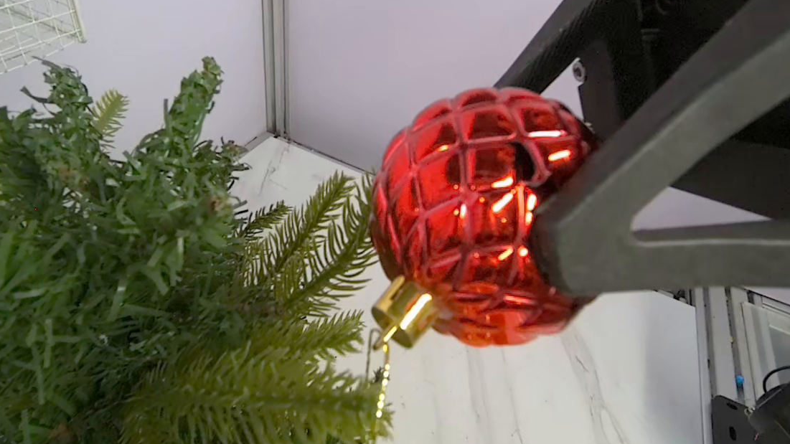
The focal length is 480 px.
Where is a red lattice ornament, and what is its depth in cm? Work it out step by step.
Position in the image: (491, 149)
Endpoints: (476, 345), (488, 89)
Apparent size = √((488 - 476)² + (345 - 89)²) = 256 px
True size ≈ 5.6 cm
Distance = focal length · true size / apparent size = 480 · 5.6 / 256 = 10.5 cm
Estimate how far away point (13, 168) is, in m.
0.153
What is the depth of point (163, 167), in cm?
16.0
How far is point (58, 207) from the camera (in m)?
0.156
